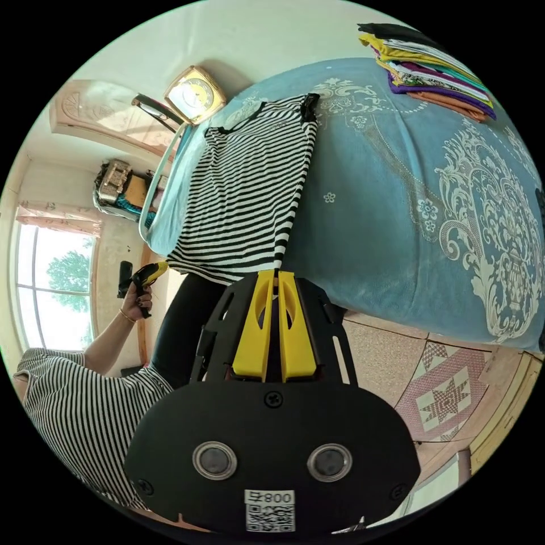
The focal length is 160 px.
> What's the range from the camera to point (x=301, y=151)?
roughly 32.0 centimetres
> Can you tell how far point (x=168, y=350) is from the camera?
roughly 37.5 centimetres
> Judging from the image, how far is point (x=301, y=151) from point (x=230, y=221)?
roughly 26.0 centimetres
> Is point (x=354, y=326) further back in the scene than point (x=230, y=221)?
yes
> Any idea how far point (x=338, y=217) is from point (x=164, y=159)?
roughly 122.3 centimetres
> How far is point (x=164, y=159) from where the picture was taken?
roughly 75.6 centimetres
